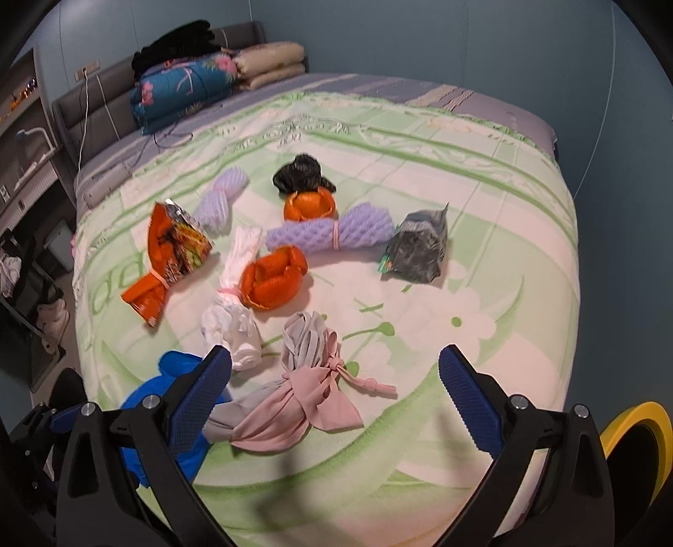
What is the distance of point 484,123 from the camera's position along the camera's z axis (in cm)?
57.7

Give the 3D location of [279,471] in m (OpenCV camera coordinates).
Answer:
(-0.039, 0.135, 0.135)

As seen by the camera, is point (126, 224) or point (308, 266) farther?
point (126, 224)

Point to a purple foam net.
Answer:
(328, 234)

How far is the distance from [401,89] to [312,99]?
21.49 inches

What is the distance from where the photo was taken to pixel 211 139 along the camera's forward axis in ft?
1.922

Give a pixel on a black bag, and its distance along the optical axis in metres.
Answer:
[303,176], 0.313 metres

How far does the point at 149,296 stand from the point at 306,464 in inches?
8.44

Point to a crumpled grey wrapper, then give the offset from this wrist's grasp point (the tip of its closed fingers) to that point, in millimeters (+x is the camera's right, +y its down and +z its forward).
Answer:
[416, 252], offset (67, -54, 83)

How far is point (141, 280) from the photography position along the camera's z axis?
0.700 ft

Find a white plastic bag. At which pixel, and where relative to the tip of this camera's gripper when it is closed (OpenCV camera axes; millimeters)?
(231, 324), offset (-75, -1, 39)

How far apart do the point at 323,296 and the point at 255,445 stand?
5.57 inches

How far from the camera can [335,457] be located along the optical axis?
0.459 ft

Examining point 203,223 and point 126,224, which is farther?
point 126,224

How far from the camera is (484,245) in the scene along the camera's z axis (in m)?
0.244

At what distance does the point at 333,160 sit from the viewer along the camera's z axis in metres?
0.412

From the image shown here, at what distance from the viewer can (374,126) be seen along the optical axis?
50.2cm

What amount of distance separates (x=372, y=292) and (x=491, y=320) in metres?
0.110

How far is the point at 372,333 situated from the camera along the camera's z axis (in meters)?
0.202

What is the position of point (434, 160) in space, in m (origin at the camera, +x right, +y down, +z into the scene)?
(0.162, -0.184, 0.376)

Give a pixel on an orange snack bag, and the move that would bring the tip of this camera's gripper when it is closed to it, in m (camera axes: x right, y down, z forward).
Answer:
(168, 261), offset (-0.177, -0.049, 0.101)

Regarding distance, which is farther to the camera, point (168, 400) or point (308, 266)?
point (308, 266)
